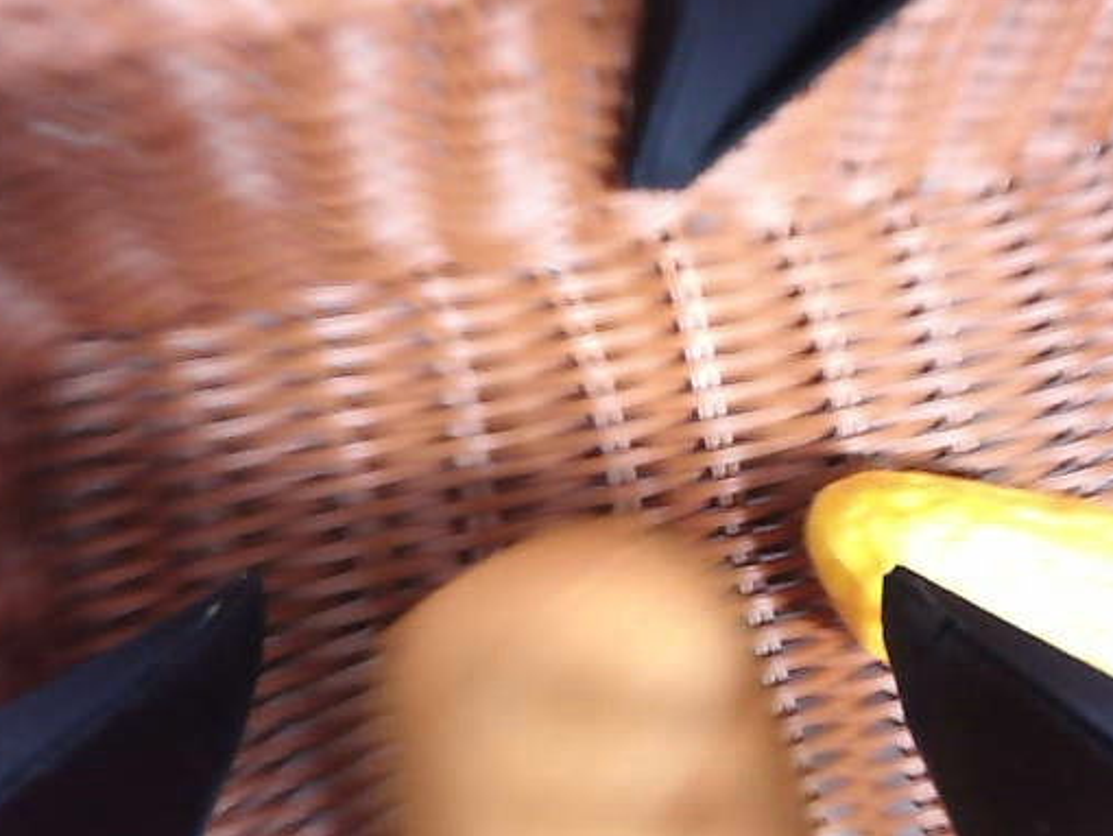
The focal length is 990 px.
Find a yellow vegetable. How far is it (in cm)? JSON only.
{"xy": [1042, 577], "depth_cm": 16.4}
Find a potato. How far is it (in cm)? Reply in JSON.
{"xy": [594, 754], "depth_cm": 13.4}
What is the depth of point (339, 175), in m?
0.167
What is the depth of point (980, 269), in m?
0.199
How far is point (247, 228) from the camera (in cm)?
17.2
